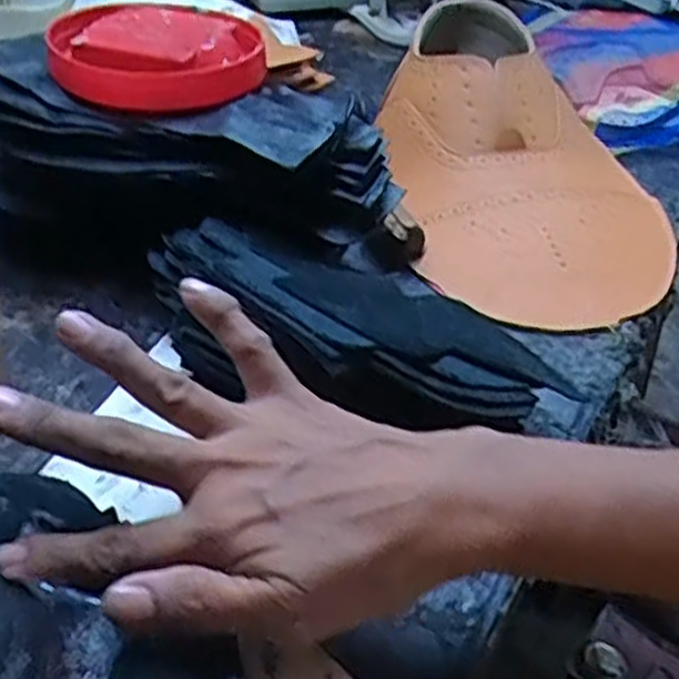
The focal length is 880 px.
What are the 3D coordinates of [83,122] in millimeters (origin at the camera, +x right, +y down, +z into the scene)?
(-137, -116, 475)

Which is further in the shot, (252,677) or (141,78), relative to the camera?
(141,78)

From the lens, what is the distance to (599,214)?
0.56 meters

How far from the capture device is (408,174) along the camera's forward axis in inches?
22.81

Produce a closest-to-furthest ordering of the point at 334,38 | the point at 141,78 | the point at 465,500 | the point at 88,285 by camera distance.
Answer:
1. the point at 465,500
2. the point at 141,78
3. the point at 88,285
4. the point at 334,38

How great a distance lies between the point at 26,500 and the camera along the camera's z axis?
0.35 meters

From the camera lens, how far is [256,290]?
0.39 meters

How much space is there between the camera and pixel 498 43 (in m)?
0.67

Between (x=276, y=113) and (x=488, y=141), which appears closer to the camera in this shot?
(x=276, y=113)

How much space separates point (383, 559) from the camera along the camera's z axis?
29.4 centimetres

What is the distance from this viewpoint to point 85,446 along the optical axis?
31.1 centimetres

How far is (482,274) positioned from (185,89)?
0.20m

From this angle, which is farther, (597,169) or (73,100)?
(597,169)

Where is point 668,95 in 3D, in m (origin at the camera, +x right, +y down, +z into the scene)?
(0.262, -0.194, 0.691)

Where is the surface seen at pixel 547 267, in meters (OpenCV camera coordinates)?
(0.125, -0.043, 0.527)

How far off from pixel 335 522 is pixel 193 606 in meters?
0.05

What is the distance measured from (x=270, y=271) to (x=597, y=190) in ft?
0.88

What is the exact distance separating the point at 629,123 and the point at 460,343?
372 mm

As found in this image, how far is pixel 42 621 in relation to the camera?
309 millimetres

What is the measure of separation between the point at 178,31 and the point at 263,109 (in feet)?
0.25

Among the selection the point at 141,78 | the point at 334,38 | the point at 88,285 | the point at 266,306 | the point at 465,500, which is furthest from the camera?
the point at 334,38

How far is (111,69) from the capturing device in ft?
1.54

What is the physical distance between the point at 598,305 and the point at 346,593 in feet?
0.91
